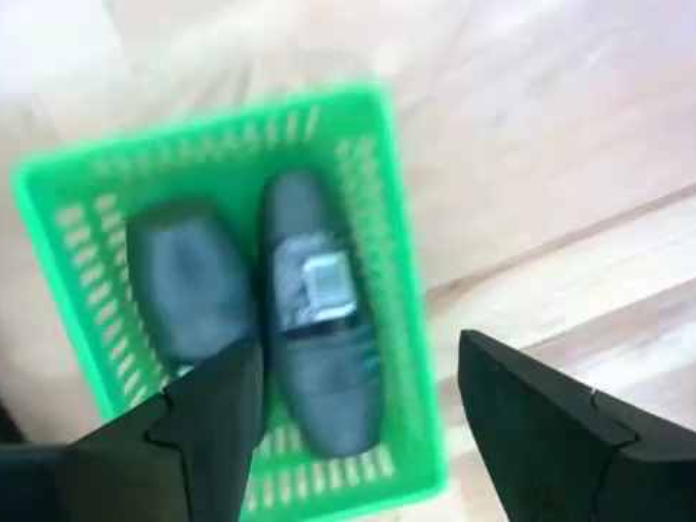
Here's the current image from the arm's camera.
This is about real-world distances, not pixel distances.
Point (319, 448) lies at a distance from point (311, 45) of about 16 cm.
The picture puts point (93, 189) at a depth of 16 cm.
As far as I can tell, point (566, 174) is 22 cm from the camera.
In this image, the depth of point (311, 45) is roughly 19 cm.
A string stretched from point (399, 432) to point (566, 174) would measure 14 cm.
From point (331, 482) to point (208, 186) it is 13 cm.
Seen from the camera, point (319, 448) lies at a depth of 19 cm.
